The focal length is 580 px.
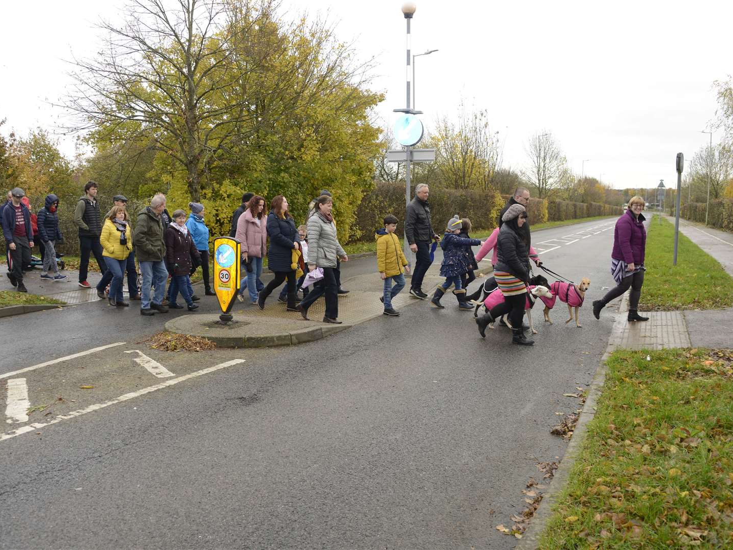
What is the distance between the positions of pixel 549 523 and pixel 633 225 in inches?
252

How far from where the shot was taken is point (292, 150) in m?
17.6

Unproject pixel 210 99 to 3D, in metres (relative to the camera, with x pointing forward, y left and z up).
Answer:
(16.56, 4.49, 5.06)

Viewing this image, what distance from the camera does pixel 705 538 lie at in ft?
9.76

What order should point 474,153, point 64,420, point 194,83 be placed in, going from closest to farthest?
1. point 64,420
2. point 194,83
3. point 474,153

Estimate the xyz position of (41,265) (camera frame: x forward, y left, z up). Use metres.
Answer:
(15.04, 8.52, 0.26)

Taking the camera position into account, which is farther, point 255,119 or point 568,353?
point 255,119

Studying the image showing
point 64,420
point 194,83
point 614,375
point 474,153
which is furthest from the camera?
point 474,153

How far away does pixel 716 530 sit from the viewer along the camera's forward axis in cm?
303

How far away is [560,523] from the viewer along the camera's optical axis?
326cm

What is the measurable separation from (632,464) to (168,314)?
25.2 feet

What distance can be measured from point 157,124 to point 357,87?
6857 millimetres

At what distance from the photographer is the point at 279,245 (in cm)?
925

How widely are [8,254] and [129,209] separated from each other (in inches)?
376

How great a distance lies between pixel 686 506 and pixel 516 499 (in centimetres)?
95

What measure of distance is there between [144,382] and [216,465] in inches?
86.5

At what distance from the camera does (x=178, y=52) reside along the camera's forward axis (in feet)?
51.3

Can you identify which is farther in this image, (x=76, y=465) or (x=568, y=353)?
(x=568, y=353)

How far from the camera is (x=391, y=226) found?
968 cm

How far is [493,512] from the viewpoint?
354 cm

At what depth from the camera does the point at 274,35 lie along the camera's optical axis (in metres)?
16.3

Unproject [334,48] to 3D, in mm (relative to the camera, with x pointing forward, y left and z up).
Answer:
(18364, 1013, 7216)
